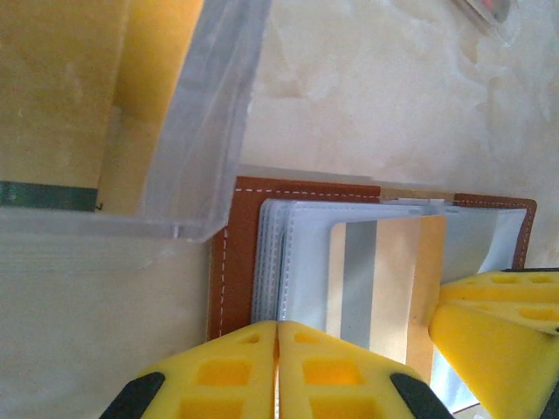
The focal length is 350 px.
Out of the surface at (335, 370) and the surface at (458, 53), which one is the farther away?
the surface at (458, 53)
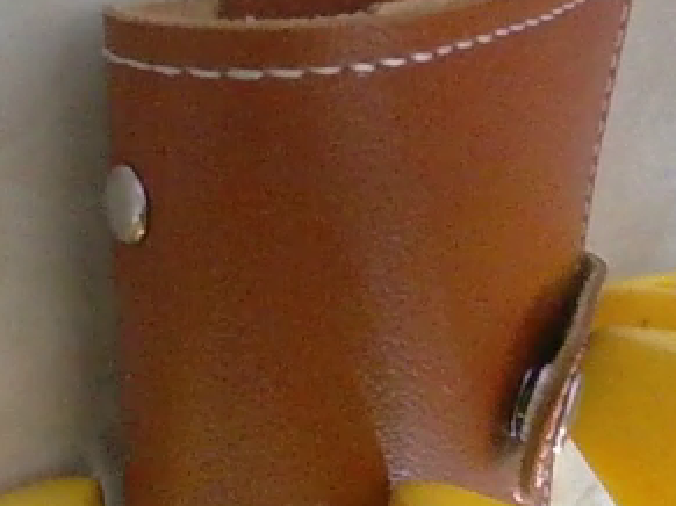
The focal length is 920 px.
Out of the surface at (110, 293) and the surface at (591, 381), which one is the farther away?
the surface at (591, 381)
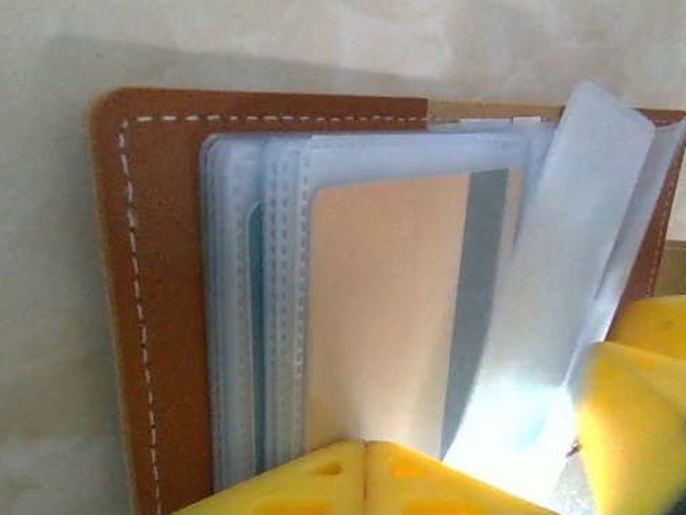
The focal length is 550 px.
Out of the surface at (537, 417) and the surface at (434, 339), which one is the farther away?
the surface at (537, 417)
